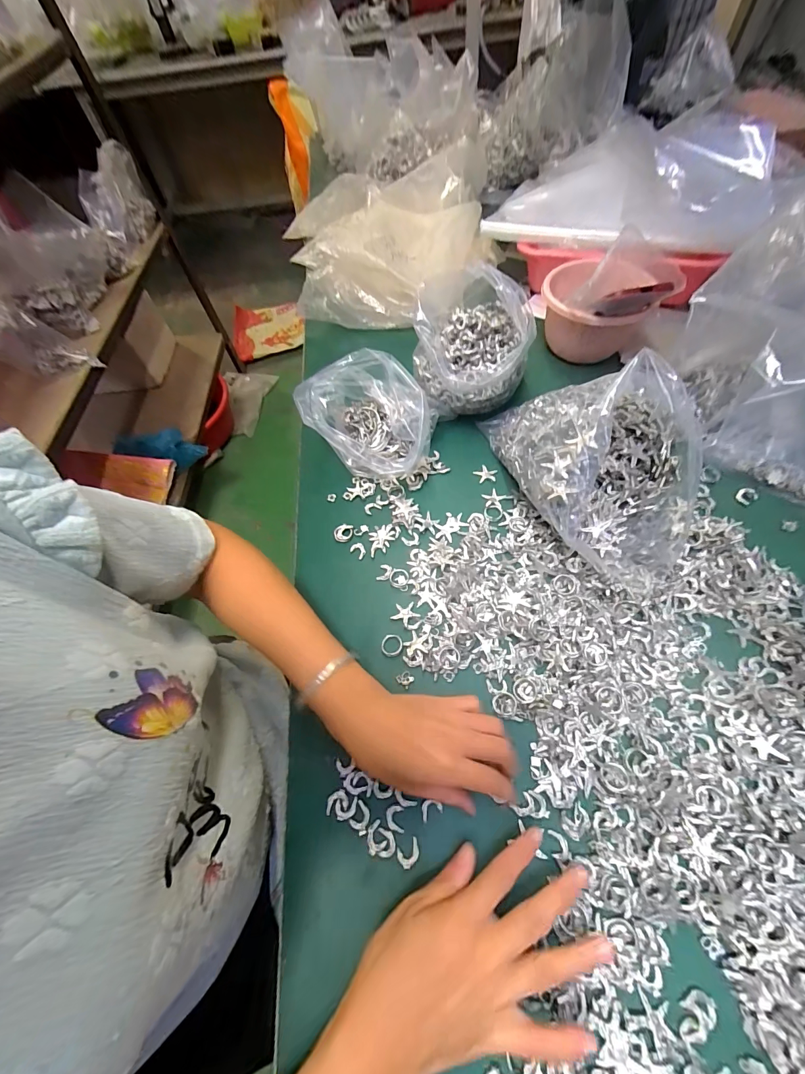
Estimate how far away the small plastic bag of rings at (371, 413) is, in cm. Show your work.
Opposite edges: (318, 371), (415, 471)
True size ≈ 16.7 cm
Size in the image = √((415 − 318)² + (471 − 371)²) = 139 px
Focal length ≈ 380 px
Depth = focal length × true size / size in the image = 380 × 16.7 / 139 = 45.7 cm
